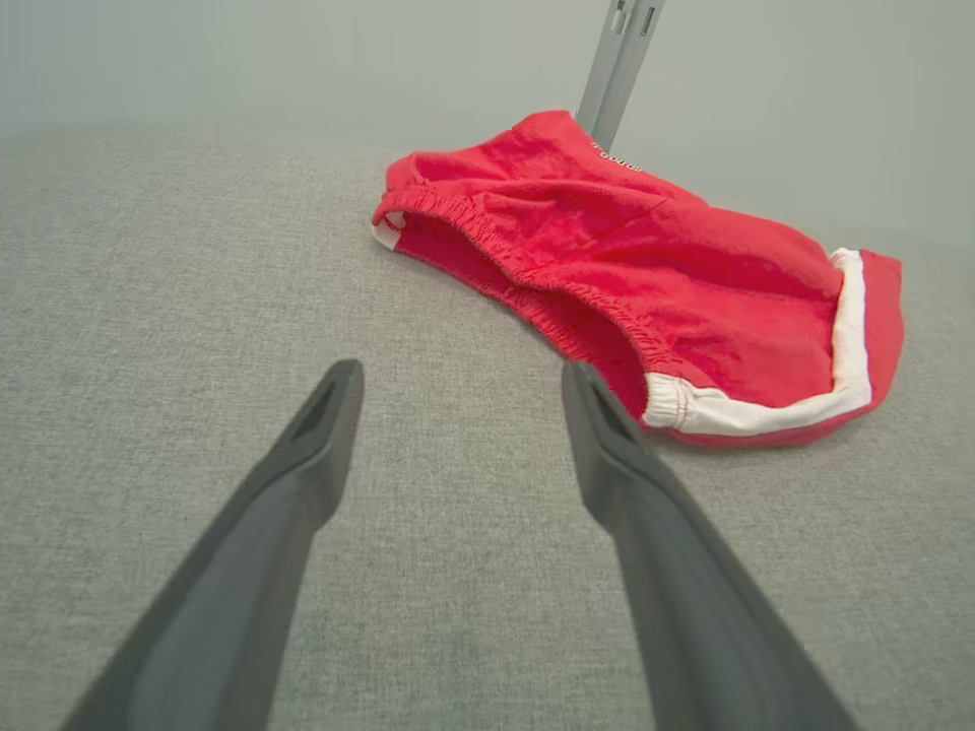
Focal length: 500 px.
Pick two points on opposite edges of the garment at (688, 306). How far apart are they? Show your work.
Real span ≈ 27.0 cm
Edge pixels: (388, 172), (885, 394)
Span in pixels = sqrt((885 - 388)^2 + (394 - 172)^2) = 544 px
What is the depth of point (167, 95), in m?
0.60
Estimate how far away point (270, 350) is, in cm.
21.0
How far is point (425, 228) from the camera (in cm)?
27.3
